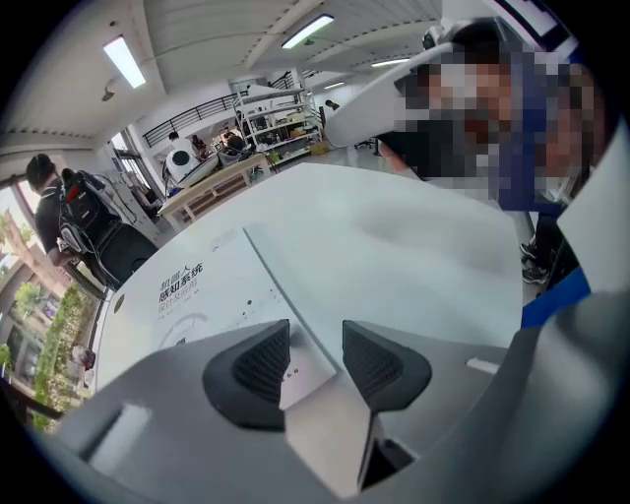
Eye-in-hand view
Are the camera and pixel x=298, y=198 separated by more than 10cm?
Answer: yes
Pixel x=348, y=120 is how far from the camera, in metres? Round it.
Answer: 0.07m
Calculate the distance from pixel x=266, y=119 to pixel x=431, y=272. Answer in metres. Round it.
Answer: 4.21m
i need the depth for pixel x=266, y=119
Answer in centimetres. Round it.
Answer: 269cm
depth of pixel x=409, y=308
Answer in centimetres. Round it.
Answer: 11cm
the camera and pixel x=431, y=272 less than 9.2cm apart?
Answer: no
